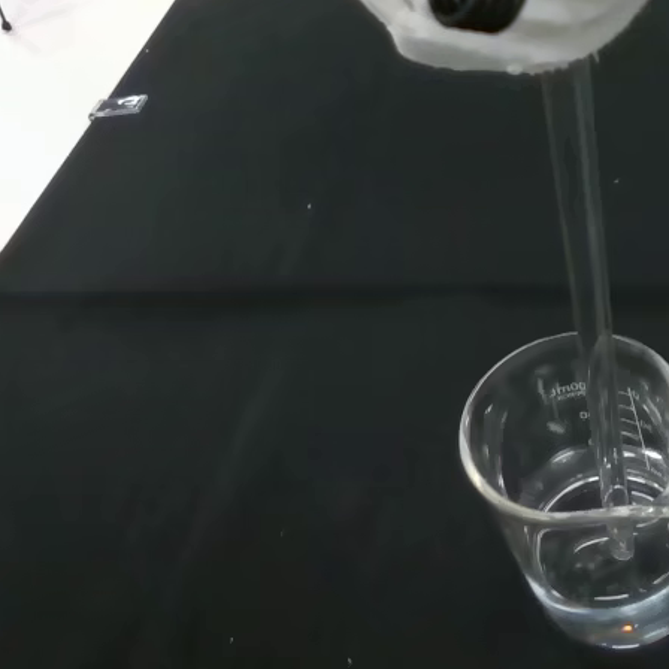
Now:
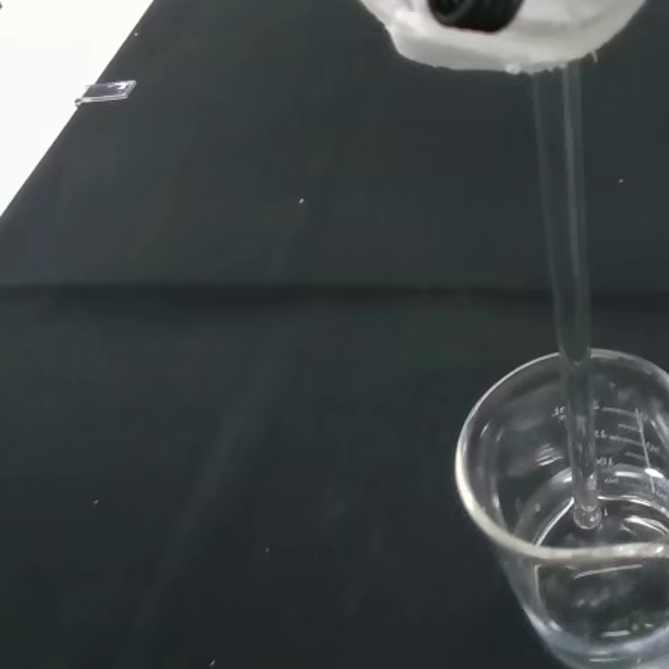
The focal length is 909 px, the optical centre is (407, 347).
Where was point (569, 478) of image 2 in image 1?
[568, 457]
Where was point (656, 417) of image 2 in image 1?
[645, 396]
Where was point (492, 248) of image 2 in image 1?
[492, 247]
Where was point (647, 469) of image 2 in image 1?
[642, 449]
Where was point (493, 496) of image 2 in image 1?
[498, 474]
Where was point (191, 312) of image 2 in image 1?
[205, 314]
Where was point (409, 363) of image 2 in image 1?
[415, 357]
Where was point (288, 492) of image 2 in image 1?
[301, 480]
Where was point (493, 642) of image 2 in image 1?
[499, 616]
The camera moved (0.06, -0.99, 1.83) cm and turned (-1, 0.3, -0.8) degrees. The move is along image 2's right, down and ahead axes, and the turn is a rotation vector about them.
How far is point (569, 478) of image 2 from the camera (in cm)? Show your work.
Match in image 1: (568, 457)
Lens distortion: small
Corrected for the turn = (568, 457) rotated by (1, -0.3, 0.8) degrees = (561, 443)
Disparity in y = 443 - 478 = -35 px
Pixels from centre = 443 - 347 = 96 px
Depth = (focal length * move down - pixels from centre * move ahead) / disparity = (909 * (-0.99) - 96 * 1.83) / (-35) = (-899.91 - 175.68) / (-35) = -1075.59 / (-35) = 30.7 cm
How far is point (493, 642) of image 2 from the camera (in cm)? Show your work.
Match in image 1: (499, 616)
Lens distortion: small
Corrected for the turn = (499, 616) rotated by (1, -0.3, 0.8) degrees = (490, 600)
Disparity in y = 600 - 642 = -42 px
Pixels from centre = 600 - 347 = 253 px
Depth = (focal length * move down - pixels from centre * move ahead) / disparity = (909 * (-0.99) - 253 * 1.83) / (-42) = (-899.91 - 462.99) / (-42) = -1362.9 / (-42) = 32.5 cm
